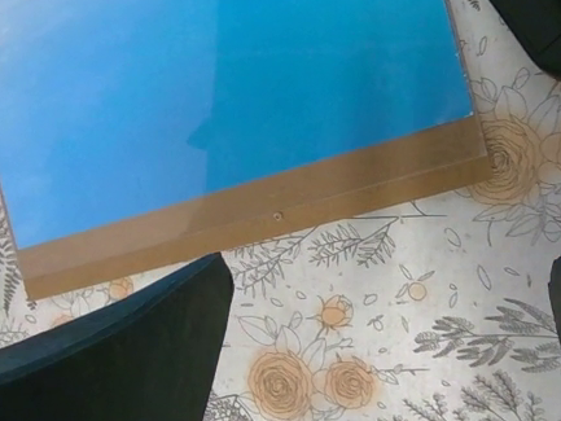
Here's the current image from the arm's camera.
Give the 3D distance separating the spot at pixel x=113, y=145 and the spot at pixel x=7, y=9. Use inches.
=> Roughly 4.5 in.
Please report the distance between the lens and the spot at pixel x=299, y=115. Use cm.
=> Around 29.4 cm.
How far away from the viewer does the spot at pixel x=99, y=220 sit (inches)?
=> About 14.2 in from the camera.
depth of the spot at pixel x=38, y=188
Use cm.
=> Roughly 38.0 cm from the viewpoint.
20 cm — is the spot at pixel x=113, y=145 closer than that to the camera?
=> no
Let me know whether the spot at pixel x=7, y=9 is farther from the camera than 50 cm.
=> no
